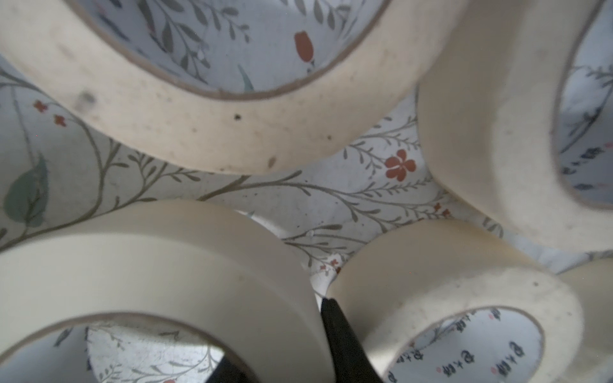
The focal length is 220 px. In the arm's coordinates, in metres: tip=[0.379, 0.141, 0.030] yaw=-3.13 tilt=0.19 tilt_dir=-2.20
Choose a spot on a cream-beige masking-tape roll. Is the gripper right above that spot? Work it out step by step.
Cream-beige masking-tape roll: at (456, 310)
Where the gripper would land: (293, 275)
Offset right in the image ≈ 0.062 m
Offset up in the image ≈ 0.008 m, ignoring height (the point only appears below the landing spot because of the viewpoint)
Image right, in the arm's axes = (cos(yaw), sin(yaw)) = (cos(-3.13), sin(-3.13)) = (-1.000, -0.012)
Image up, in the arm's axes = (-sin(yaw), cos(yaw)) = (0.012, -1.000)
Move = offset right × image right + offset up × image up = 0.062 × (-1.000, -0.012) + 0.008 × (0.012, -1.000) = (-0.062, -0.009) m
New position = tip + move = (0.379, 0.141) + (-0.062, -0.009) = (0.317, 0.132) m
Length of the move = √((-0.062)² + (-0.009)²) = 0.063 m
Lined up (within 0.02 m)? 0.063 ≥ 0.02, so no
